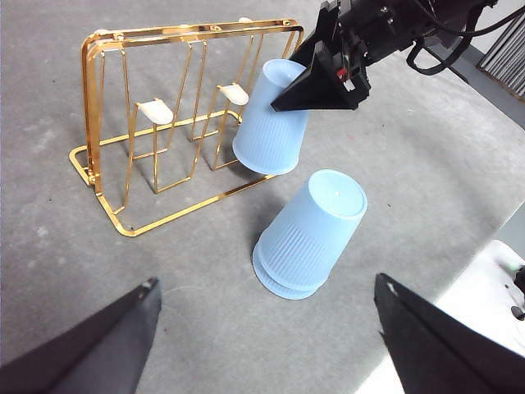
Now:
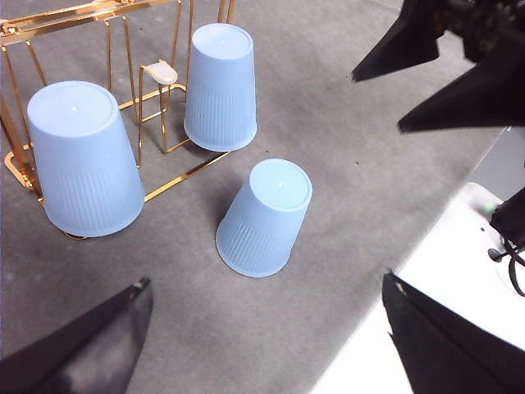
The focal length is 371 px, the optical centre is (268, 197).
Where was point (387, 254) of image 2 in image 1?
hidden
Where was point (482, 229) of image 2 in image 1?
[506, 286]
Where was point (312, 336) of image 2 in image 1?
[337, 365]
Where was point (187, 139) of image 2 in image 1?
[235, 159]
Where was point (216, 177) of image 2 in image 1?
[257, 199]
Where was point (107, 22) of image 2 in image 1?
[190, 45]
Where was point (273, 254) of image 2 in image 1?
[310, 276]
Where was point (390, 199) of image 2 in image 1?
[418, 244]
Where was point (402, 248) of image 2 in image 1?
[428, 292]
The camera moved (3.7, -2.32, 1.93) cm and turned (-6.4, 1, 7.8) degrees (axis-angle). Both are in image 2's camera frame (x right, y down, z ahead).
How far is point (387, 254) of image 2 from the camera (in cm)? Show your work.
In image 1: hidden, so can't triangulate
Estimated depth ≈ 44.3 cm
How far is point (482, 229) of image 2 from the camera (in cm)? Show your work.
In image 1: (506, 286)
Lens distortion: small
With the camera's turn undone = (506, 286) rotated by (6.4, -1, -7.8) degrees = (500, 211)
Disparity in x = 500 - 482 = 18 px
Pixels from centre = 500 - 268 = 232 px
Depth = (focal length × move right - pixels from centre × move ahead) / disparity = (371 × 3.7 - 232 × 1.93) / 18 = (1372.7 - 447.76) / 18 = 924.94 / 18 = 51.4 cm
